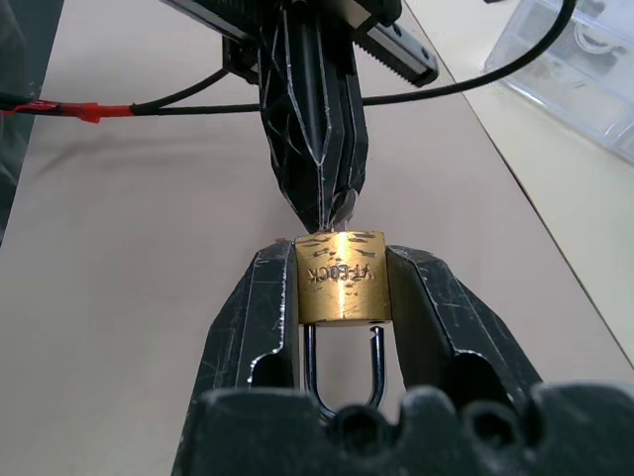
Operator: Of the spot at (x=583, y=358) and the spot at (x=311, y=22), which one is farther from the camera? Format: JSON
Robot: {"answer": "spot at (x=583, y=358)"}
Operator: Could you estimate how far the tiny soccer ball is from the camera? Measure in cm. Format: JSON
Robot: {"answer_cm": null}
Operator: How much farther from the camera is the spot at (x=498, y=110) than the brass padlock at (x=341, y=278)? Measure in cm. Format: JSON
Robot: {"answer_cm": 30.3}
